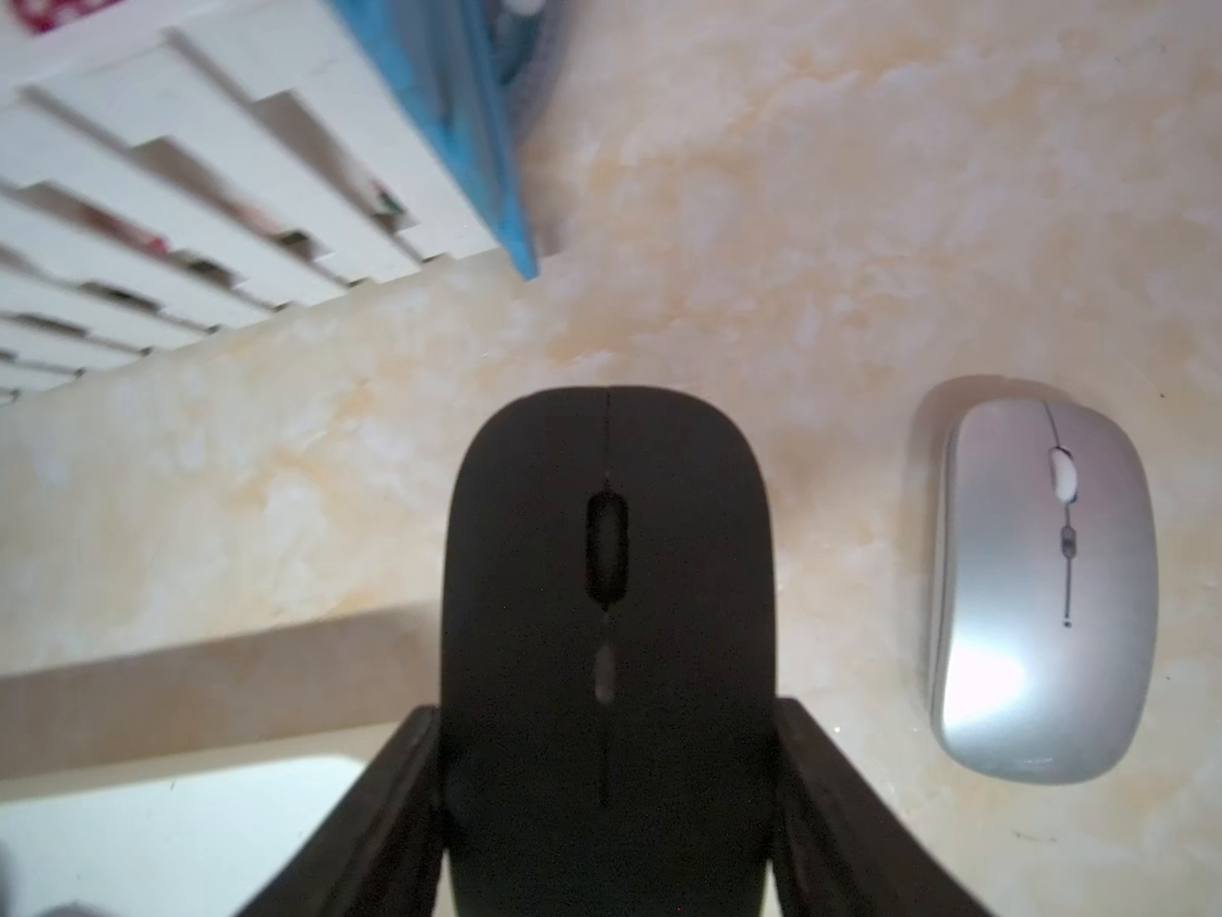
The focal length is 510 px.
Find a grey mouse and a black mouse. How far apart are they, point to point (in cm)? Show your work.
Grey mouse: pixel (1045, 523), depth ~ 15.0 cm
Black mouse: pixel (607, 578), depth ~ 8.3 cm
Offset in the image plane ~ 13.0 cm
Depth offset = 15.0 - 8.3 = 6.7 cm
Total distance = sqrt(offset in the image plane**2 + depth offset**2) = sqrt(13.0**2 + 6.7**2) = 14.6 cm
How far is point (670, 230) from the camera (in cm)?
19.3
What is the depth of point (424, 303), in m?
0.202
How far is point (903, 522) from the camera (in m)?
0.177
